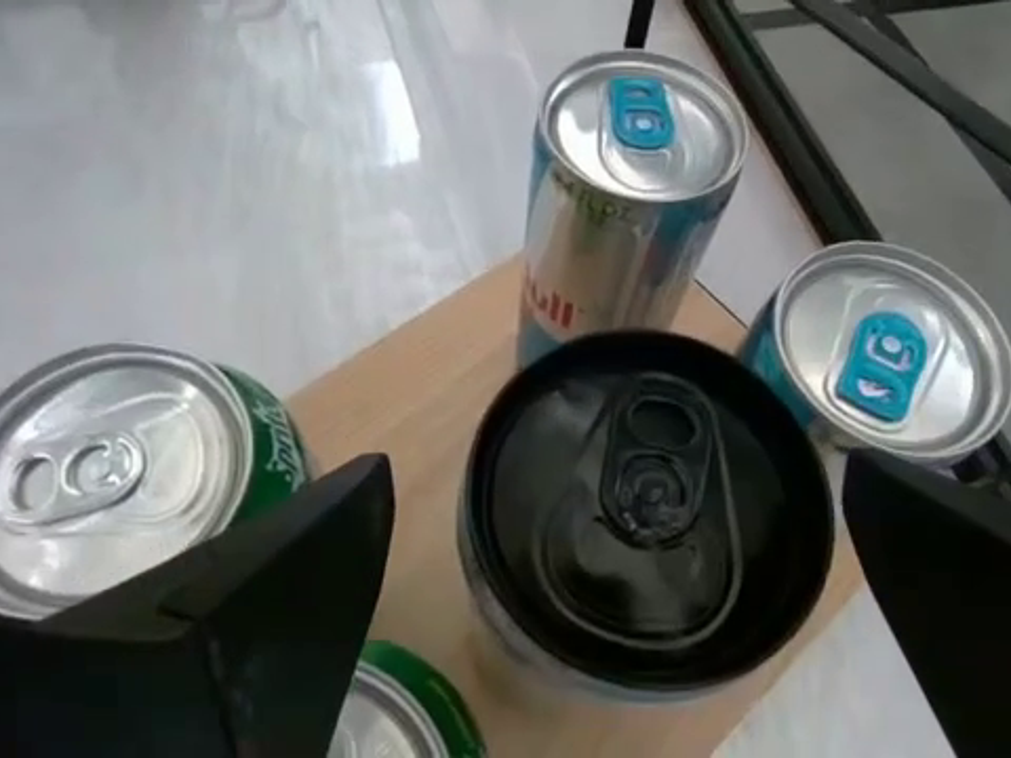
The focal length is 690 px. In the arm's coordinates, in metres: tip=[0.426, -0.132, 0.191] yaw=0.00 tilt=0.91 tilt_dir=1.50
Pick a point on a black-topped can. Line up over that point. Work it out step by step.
Black-topped can: at (647, 508)
Going straight down, the gripper lands at: (622, 495)
Offset right in the picture: about 0.003 m
Offset up in the picture: about -0.004 m
Picture right, in the arm's axes = (cos(yaw), sin(yaw)) = (cos(0.00), sin(0.00)) = (1.000, 0.000)
Picture up, in the arm's axes = (-sin(yaw), cos(yaw)) = (0.000, 1.000)
Move = offset right * picture right + offset up * picture up = 0.003 * (1.000, 0.000) + (-0.004) * (0.000, 1.000) = (0.003, -0.004) m
Target = tip + move = (0.426, -0.132) + (0.003, -0.004) = (0.429, -0.136) m
Length of the move = sqrt(0.003^2 + (-0.004)^2) = 0.005 m
Already lined up (within 0.02 m)? 0.005 < 0.02, so yes
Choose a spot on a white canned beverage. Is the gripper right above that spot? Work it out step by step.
White canned beverage: at (877, 346)
Going straight down, the gripper lands at: (622, 495)
Offset right in the picture: about 0.060 m
Offset up in the picture: about 0.042 m
Picture right, in the arm's axes = (cos(yaw), sin(yaw)) = (cos(0.00), sin(0.00)) = (1.000, 0.000)
Picture up, in the arm's axes = (-sin(yaw), cos(yaw)) = (0.000, 1.000)
Move = offset right * picture right + offset up * picture up = 0.060 * (1.000, 0.000) + 0.042 * (0.000, 1.000) = (0.060, 0.042) m
Target = tip + move = (0.426, -0.132) + (0.060, 0.042) = (0.486, -0.090) m
Length of the move = sqrt(0.060^2 + 0.042^2) = 0.073 m
Lined up (within 0.02 m)? 0.073 >= 0.02, so no
